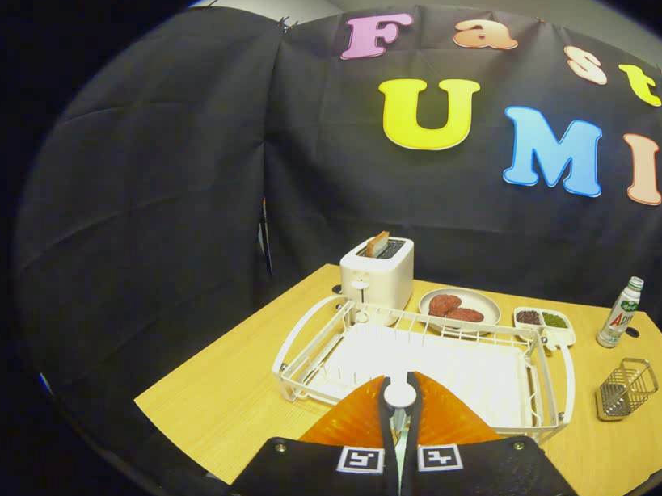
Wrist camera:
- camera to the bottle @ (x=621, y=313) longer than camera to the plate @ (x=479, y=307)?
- No
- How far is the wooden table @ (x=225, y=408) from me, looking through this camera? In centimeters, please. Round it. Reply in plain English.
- The estimated depth of the wooden table @ (x=225, y=408) from the camera is 33 centimeters.
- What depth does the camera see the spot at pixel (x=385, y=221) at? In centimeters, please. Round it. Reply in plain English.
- The spot at pixel (x=385, y=221) lies at roughly 84 centimeters from the camera.
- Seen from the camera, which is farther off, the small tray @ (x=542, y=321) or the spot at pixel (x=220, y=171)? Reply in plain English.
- Of the small tray @ (x=542, y=321) and the spot at pixel (x=220, y=171), the camera is farther from the spot at pixel (x=220, y=171).
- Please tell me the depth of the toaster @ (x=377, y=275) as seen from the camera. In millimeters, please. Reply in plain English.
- The distance from the camera to the toaster @ (x=377, y=275) is 485 millimeters.
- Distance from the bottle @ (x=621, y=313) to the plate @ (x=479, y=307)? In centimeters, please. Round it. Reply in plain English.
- A straight line from the plate @ (x=479, y=307) to the bottle @ (x=621, y=313) would be 37 centimeters long.
